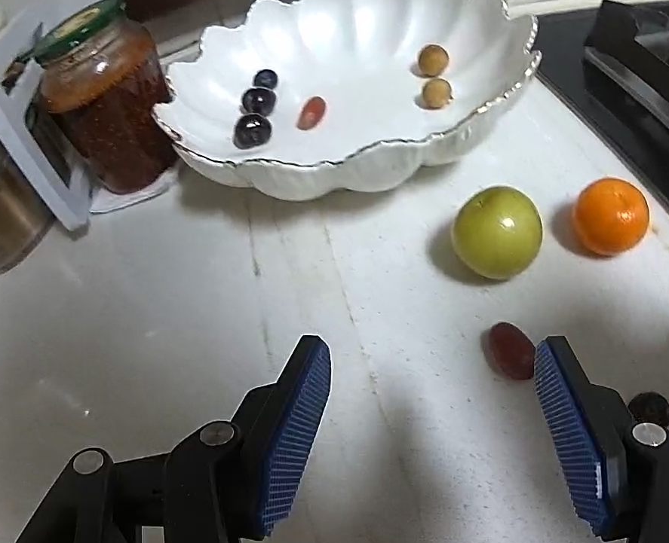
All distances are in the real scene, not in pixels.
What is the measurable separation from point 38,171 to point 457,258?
299mm

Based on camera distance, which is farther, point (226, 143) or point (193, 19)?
point (193, 19)

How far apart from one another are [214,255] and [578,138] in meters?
0.268

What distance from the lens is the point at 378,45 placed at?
396 millimetres

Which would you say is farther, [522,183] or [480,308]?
[522,183]

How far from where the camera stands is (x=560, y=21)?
0.387 m

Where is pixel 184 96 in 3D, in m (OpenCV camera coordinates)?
(-0.122, -0.131, 0.331)

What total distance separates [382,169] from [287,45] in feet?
0.776

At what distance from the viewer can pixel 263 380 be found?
0.241m

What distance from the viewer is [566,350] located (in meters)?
0.101

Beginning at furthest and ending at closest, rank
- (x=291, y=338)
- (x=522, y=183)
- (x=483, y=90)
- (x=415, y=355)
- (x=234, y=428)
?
(x=483, y=90)
(x=522, y=183)
(x=291, y=338)
(x=415, y=355)
(x=234, y=428)

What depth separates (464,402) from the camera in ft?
0.683

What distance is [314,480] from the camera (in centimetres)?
20.4

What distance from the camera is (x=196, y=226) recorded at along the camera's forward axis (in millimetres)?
323

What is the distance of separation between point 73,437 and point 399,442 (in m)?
0.201

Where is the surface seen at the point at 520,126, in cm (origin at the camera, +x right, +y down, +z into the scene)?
(13.5, -10.6, 30.9)

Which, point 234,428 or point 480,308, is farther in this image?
point 480,308

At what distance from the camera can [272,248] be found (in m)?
0.293

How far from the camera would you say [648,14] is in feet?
0.896

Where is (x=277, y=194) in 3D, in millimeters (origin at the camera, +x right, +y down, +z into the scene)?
(-33, -43, 262)

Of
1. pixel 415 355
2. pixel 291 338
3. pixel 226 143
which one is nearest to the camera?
pixel 415 355

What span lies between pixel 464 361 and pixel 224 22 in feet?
1.302
